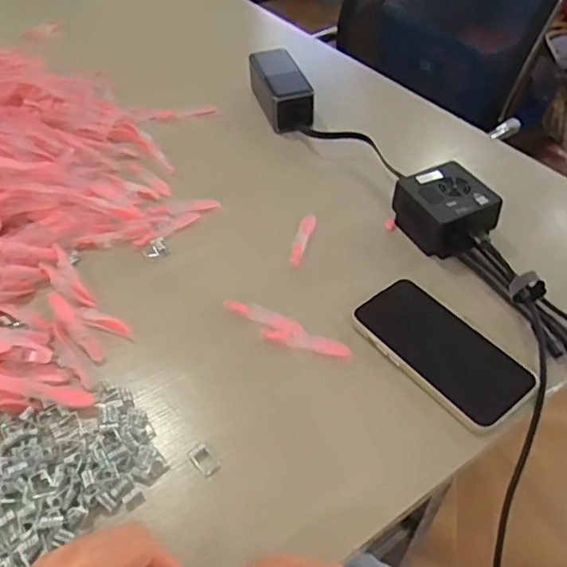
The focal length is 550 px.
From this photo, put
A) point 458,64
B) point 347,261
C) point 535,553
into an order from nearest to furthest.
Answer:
point 347,261, point 535,553, point 458,64

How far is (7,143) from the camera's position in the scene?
1.901ft

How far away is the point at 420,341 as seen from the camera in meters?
0.444

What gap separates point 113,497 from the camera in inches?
14.80

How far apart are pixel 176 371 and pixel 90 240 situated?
0.187 metres

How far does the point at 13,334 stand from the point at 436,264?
37.9cm

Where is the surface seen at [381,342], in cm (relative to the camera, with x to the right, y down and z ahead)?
(8.0, 4.9, 45.1)

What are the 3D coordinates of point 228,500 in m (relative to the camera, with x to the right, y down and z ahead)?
(-0.038, 0.150, 0.379)

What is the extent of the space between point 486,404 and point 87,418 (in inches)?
11.85

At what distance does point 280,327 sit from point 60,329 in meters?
0.189

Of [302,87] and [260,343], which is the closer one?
[260,343]

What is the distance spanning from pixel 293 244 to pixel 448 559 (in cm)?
81.0

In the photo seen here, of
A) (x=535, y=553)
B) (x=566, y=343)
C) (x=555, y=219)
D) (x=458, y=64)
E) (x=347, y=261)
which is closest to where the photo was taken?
(x=566, y=343)

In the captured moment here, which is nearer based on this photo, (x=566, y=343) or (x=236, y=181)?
(x=566, y=343)

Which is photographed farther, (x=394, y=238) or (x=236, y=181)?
(x=236, y=181)

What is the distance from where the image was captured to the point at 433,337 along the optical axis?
1.467 feet

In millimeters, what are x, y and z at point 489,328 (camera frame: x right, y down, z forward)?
(176, 38, 469)

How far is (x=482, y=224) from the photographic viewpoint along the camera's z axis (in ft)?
1.667

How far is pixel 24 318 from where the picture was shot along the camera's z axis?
0.484 m

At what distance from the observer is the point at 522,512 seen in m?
1.053

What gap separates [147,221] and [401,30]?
4.539 feet

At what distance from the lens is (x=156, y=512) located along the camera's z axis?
375 mm

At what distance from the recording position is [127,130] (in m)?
0.678
